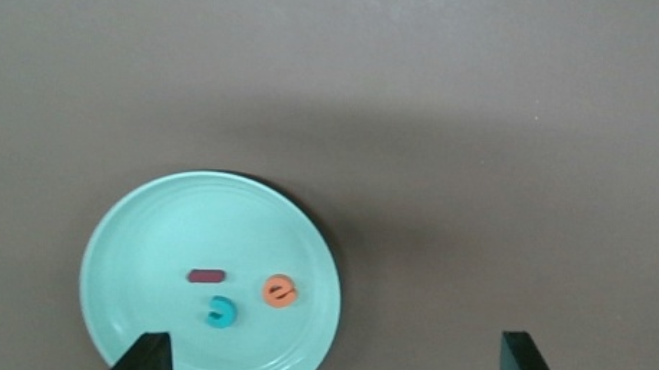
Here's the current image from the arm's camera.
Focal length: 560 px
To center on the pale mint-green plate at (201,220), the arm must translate left.
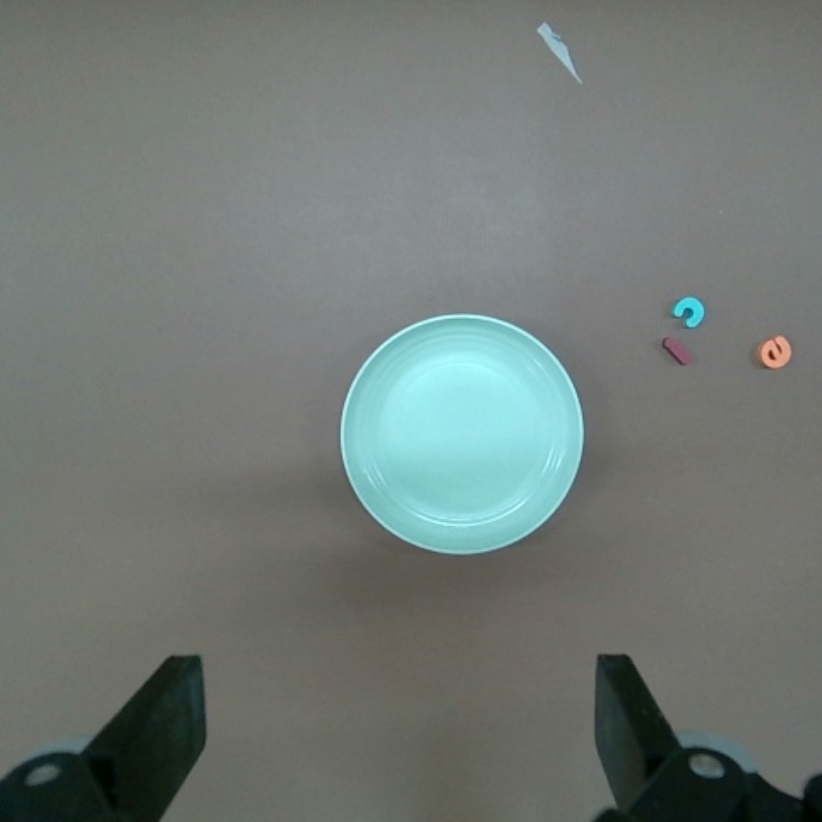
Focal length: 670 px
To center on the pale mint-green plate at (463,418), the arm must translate right.
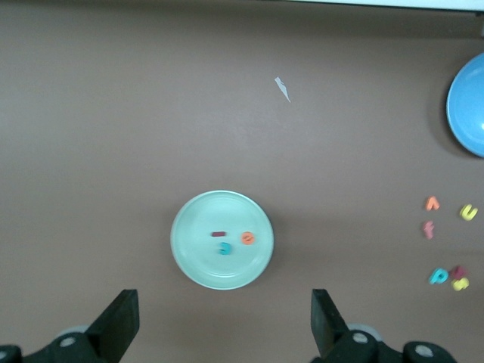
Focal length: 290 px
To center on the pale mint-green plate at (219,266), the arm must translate left.
